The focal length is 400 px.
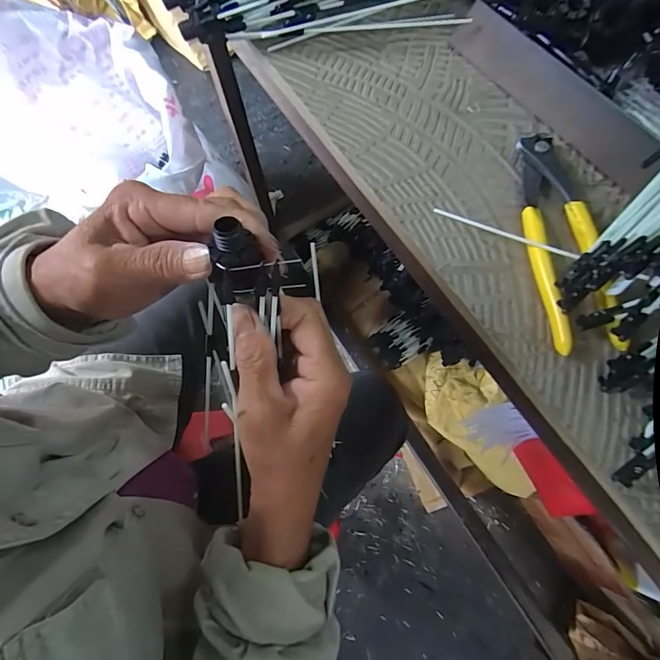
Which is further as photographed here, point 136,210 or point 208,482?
point 208,482

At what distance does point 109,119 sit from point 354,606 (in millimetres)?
1232

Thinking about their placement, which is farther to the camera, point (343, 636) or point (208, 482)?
point (343, 636)

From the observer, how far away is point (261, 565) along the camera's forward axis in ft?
0.716

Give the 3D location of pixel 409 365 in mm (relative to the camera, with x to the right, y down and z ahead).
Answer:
(193, 87, 982)

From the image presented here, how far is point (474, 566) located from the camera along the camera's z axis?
944 millimetres

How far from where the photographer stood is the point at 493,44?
327 millimetres

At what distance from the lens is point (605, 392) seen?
25.3cm

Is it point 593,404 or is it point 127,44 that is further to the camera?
point 127,44

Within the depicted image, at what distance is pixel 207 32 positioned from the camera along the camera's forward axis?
32.5 centimetres

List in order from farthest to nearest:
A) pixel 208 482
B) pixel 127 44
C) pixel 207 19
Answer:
1. pixel 127 44
2. pixel 208 482
3. pixel 207 19

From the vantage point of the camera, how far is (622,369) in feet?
0.785

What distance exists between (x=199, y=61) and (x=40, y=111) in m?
0.844

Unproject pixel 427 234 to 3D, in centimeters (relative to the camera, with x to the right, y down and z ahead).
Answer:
(7.0, -6.8, 28.7)

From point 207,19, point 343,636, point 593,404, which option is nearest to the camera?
point 593,404

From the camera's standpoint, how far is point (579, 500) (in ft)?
1.982

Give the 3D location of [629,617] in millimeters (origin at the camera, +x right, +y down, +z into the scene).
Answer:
(565, 542, 758)

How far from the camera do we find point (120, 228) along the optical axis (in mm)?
202

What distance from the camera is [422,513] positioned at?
98.0cm

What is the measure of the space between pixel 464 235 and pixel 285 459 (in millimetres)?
196

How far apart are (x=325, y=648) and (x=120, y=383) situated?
0.328 m

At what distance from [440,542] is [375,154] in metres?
0.942

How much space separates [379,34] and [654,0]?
0.205 m
